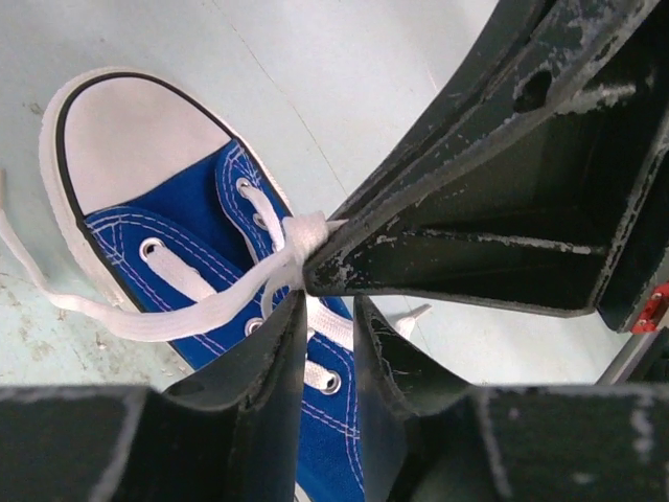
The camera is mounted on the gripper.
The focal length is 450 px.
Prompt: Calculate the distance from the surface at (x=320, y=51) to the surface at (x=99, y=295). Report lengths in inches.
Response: 7.4 inches

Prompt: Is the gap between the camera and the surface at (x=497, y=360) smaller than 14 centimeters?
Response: No

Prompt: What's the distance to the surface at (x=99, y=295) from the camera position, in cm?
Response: Approximately 19.5 centimeters.

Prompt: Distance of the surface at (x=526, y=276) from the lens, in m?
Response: Estimated at 0.128 meters.

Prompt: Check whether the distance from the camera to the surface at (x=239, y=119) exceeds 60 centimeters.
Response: No

